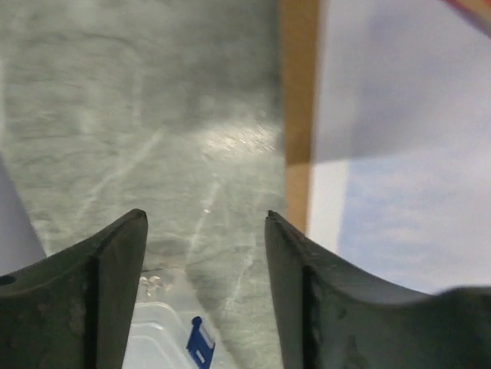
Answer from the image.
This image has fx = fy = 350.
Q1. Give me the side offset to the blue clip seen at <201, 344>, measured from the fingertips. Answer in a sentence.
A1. I'd say 0.4 cm left.

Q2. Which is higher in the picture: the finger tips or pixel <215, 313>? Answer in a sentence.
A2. In the picture, the finger tips appear higher than pixel <215, 313>.

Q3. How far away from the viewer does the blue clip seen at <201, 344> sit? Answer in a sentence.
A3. The depth is 21.4 cm.

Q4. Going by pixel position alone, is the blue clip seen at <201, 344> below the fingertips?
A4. Yes.

